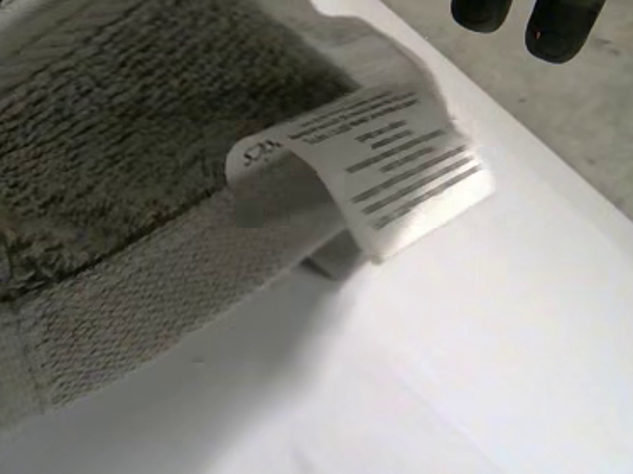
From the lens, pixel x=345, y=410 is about 18.3cm away.
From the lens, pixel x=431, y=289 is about 26.4cm away.
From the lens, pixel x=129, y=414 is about 14.1cm away.
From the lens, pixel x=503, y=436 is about 22.6cm away.
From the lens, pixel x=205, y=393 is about 15.7cm away.
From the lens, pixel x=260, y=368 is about 17.5cm away.
